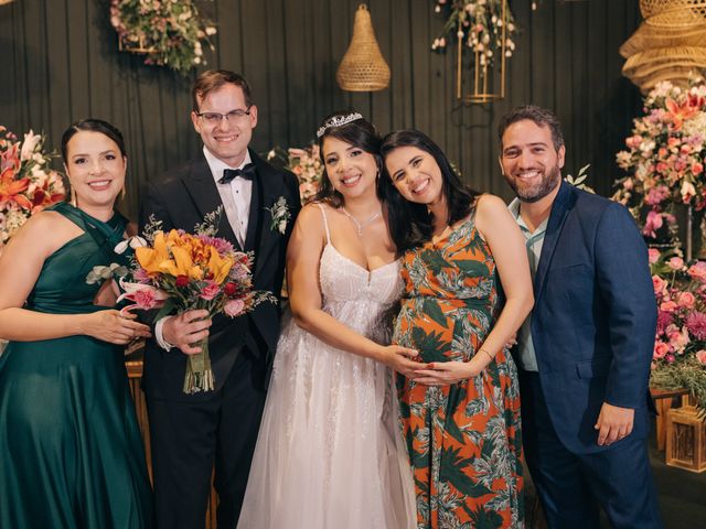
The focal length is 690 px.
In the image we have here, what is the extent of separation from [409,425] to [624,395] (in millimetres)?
725

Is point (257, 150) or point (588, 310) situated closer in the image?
point (588, 310)

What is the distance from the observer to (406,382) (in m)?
2.47

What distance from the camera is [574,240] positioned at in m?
2.25

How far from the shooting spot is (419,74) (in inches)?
244

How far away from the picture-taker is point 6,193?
283 centimetres

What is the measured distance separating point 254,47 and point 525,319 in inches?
160

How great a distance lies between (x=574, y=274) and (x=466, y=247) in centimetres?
36

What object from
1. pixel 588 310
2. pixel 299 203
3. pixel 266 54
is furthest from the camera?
pixel 266 54

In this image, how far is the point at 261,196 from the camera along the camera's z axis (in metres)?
2.50

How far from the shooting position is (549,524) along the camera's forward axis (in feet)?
8.21

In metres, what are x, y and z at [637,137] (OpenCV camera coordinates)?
(1.46, -0.65, 3.55)

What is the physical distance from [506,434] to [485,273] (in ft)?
1.85

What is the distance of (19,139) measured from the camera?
198 inches

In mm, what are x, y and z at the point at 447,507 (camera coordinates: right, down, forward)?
(319, 821, 2334)

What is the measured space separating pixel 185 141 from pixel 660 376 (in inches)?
159

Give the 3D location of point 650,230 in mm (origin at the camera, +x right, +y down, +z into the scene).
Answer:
(1595, -180, 3707)

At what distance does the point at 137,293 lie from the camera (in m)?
2.07

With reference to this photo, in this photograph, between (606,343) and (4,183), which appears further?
(4,183)

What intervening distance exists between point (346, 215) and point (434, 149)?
42cm

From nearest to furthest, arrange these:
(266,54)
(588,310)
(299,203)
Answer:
1. (588,310)
2. (299,203)
3. (266,54)

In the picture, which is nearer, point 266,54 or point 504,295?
point 504,295

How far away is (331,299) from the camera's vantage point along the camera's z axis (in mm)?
2561
